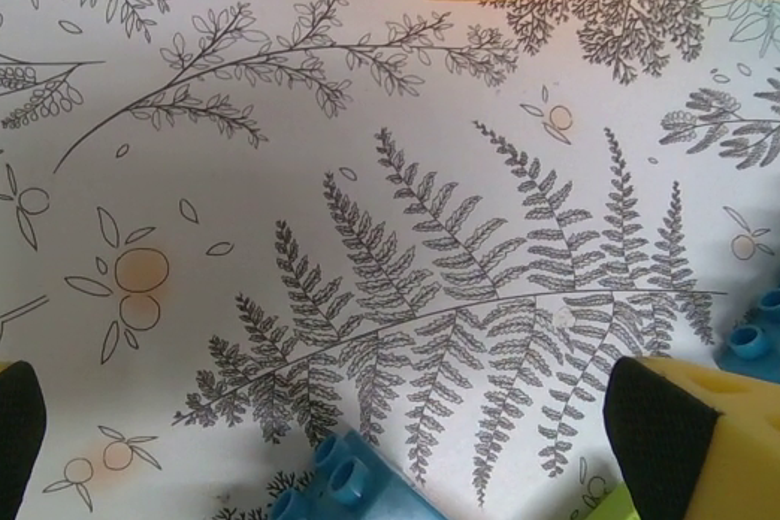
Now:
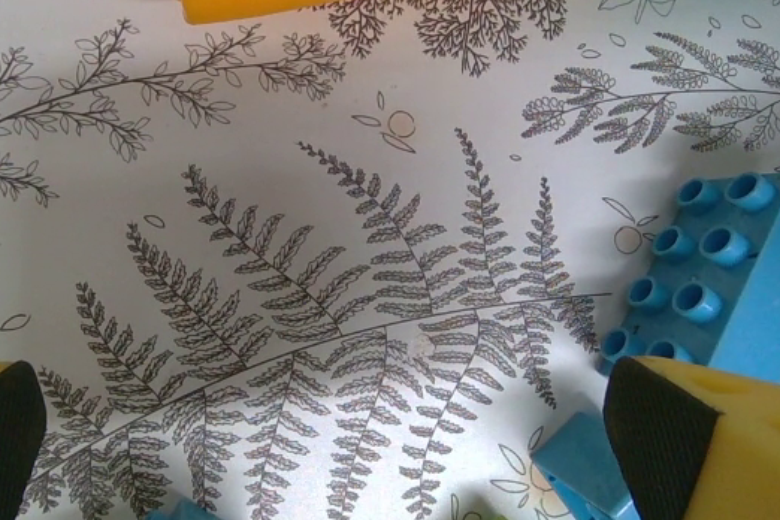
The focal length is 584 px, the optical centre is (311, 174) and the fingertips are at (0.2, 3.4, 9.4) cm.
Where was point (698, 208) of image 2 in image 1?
out of view
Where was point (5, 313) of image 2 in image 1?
[212, 239]
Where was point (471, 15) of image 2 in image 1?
[624, 31]
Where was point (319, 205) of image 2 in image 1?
[487, 179]
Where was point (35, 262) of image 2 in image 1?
[242, 196]
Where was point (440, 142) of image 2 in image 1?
[591, 138]
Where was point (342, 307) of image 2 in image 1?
[501, 273]
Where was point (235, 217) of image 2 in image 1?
[416, 180]
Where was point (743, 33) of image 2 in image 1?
out of view
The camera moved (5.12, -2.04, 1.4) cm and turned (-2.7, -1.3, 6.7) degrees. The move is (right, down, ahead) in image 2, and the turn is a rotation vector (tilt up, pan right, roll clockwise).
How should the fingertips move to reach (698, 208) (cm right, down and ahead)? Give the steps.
Same point in image 1: out of view, so can't triangulate
Depth by eye ≈ 15.7 cm
Right of the camera ≈ 10.6 cm
Down from the camera ≈ 0.9 cm
From the fingertips = (right, down, depth) - fingertips = (10.6, 0.9, 15.7) - (0.2, 3.4, 9.4) = (10.4, -2.5, 6.3) cm
Would closing now pinch that exact spot? no
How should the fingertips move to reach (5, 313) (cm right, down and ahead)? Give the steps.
Same point in image 1: (212, 239)
Lens distortion: small
Corrected for the turn = (212, 239) rotated by (2.7, 1.3, -6.7) degrees = (233, 221)
Shift in x = 233 - 5 = 228 px
Pixels from centre = 233 - 311 = -78 px
Depth = (focal length * move right - pixels from centre * move ahead) / shift = (584 * 5.12 - (-78) * 1.4) / 228 = (2990.08 - (-109.2)) / 228 = 3099.28 / 228 = 13.6 cm
Right of the camera = (x - centre x) * depth / focal length = (5 - 311) * 13.6 / 584 = -7.1 cm
Down from the camera = (y - centre y) * depth / focal length = (313 - 174) * 13.6 / 584 = 3.2 cm
From the fingertips = (right, down, depth) - fingertips = (-7.1, 3.2, 13.6) - (0.2, 3.4, 9.4) = (-7.3, -0.2, 4.2) cm
Would closing now pinch that exact spot? no
